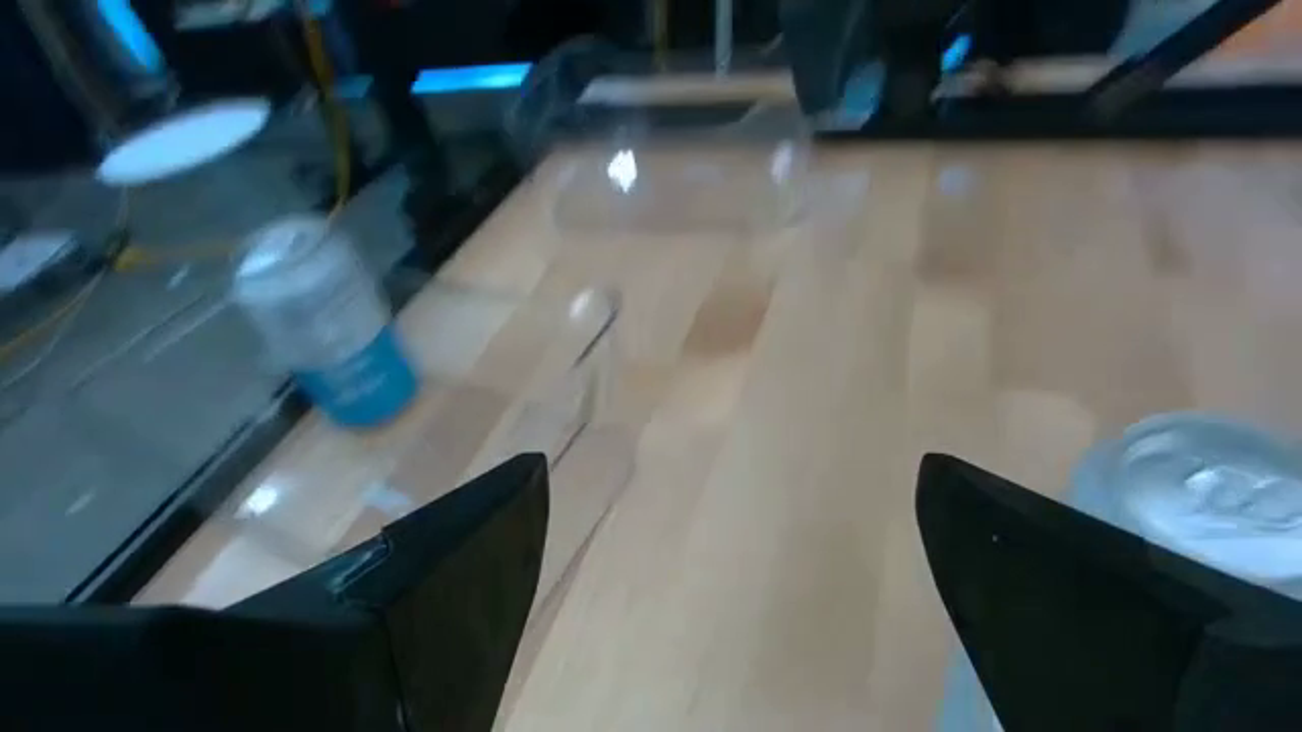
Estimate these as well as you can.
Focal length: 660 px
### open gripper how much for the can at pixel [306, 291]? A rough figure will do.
7cm

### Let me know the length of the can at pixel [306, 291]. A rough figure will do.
13cm

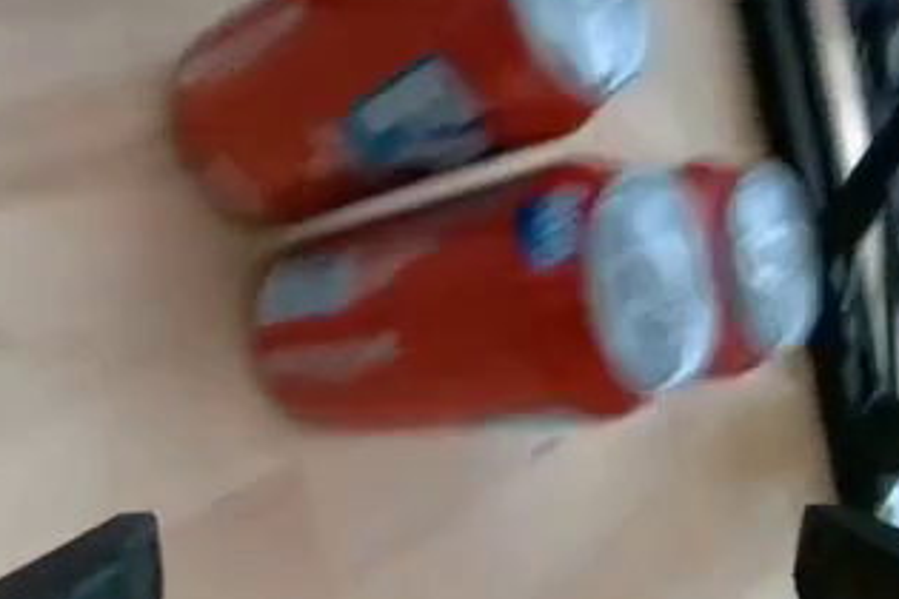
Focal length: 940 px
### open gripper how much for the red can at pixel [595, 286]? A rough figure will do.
5cm

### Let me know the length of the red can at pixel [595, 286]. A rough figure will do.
16cm

